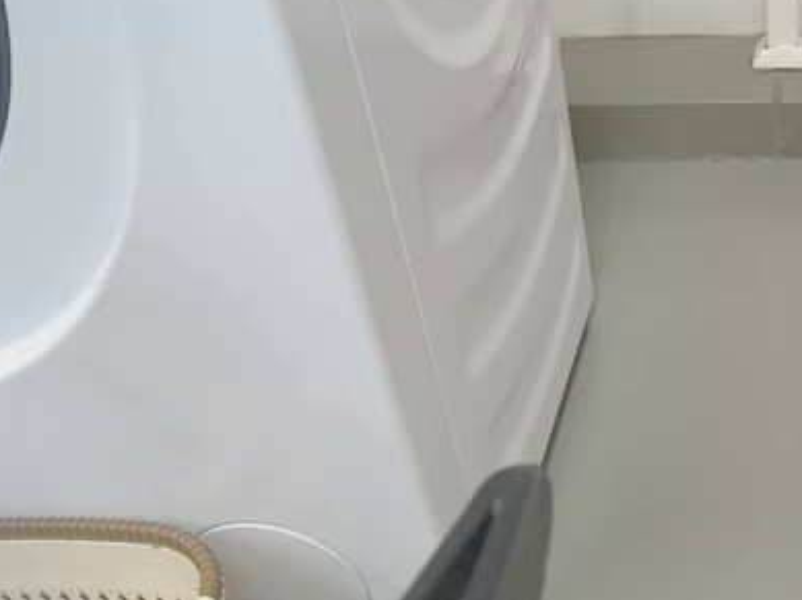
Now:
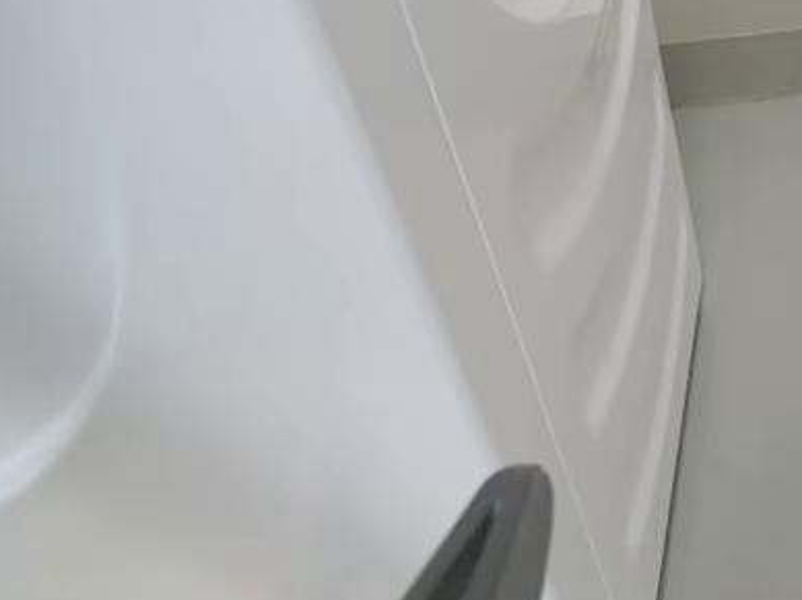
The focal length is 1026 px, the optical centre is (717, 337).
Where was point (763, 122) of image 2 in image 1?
[671, 178]
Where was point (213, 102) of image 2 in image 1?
[213, 91]
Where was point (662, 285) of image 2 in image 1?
[550, 291]
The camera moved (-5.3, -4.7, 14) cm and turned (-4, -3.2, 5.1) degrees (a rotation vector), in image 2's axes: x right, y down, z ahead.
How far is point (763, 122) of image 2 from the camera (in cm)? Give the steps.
In image 1: (671, 178)
Lens distortion: small
Corrected for the turn = (671, 178) rotated by (4, 3.2, -5.1) degrees = (711, 106)
Disparity in x = 711 − 763 = -52 px
Pixels from centre = 711 − 717 = -6 px
Depth = (focal length × move right − pixels from centre × move ahead) / disparity = (1026 × (-5.3) − (-6) × 14) / (-52) = (-5437.8 − (-84)) / (-52) = -5353.8 / (-52) = 103.0 cm
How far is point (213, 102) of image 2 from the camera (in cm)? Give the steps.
In image 1: (213, 91)
Lens distortion: small
Corrected for the turn = (213, 91) rotated by (4, 3.2, -5.1) degrees = (252, 65)
Disparity in x = 252 − 213 = 39 px
Pixels from centre = 252 − 717 = -465 px
Depth = (focal length × move right − pixels from centre × move ahead) / disparity = (1026 × (-5.3) − (-465) × 14) / 39 = (-5437.8 − (-6510)) / 39 = 1072.2 / 39 = 27.5 cm
